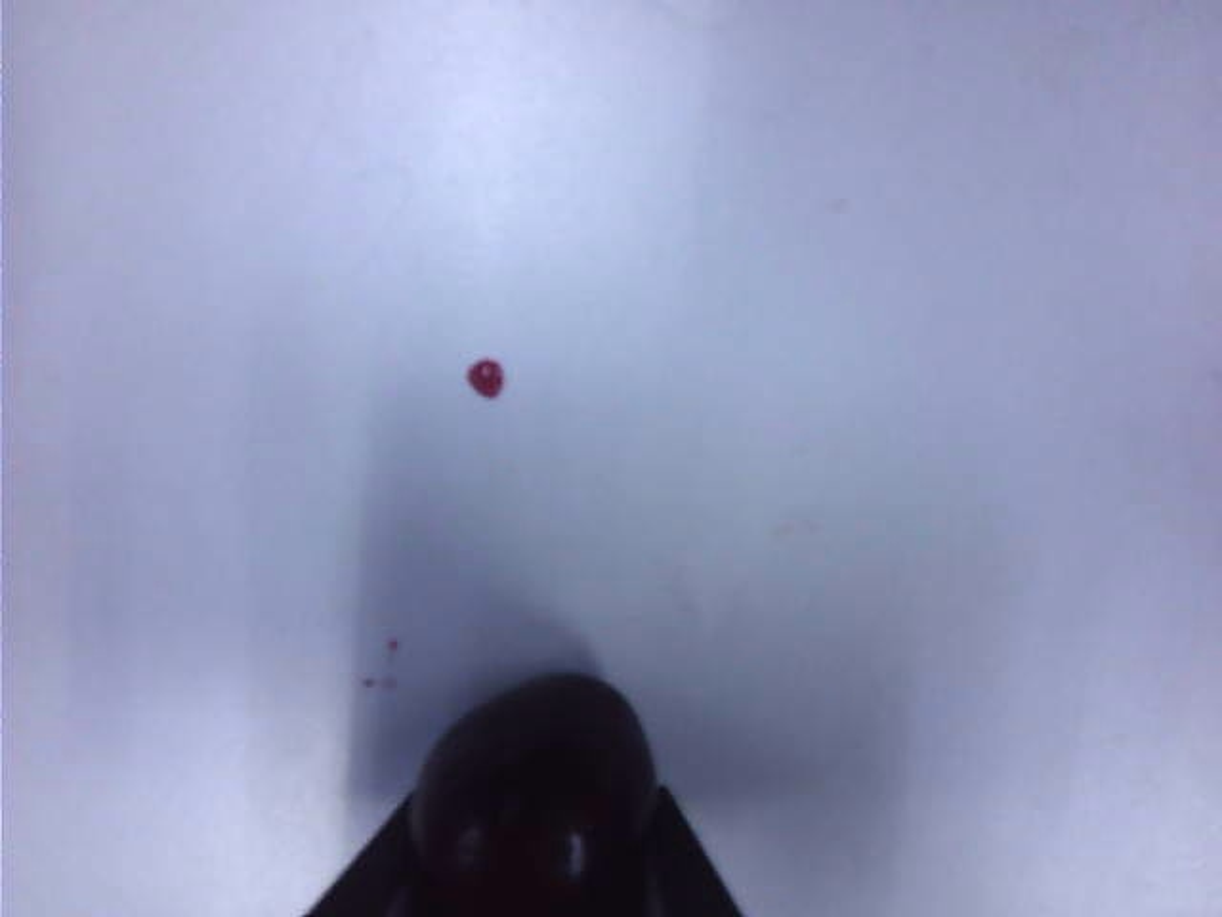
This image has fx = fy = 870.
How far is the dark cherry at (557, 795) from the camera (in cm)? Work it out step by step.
Actual span ≈ 2.5 cm
Edge pixels: (415, 795), (653, 795)
Apparent span = 653 − 415 = 238 px
Distance from the camera = focal length × actual span ÷ apparent span = 870 × 2.5 ÷ 238 = 9.1 cm
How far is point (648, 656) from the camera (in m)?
0.109
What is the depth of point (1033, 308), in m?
0.105
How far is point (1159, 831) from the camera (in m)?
0.114
